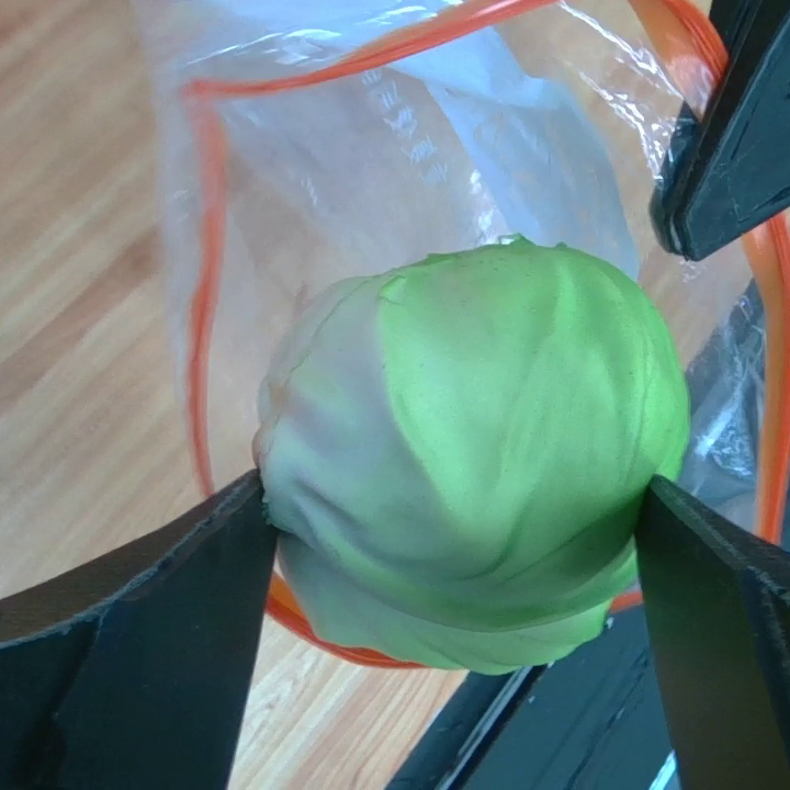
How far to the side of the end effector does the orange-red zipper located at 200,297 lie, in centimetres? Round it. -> About 12 centimetres left.
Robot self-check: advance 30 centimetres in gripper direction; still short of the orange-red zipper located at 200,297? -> no
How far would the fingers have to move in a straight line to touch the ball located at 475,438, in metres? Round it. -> It measures 0.03 metres.
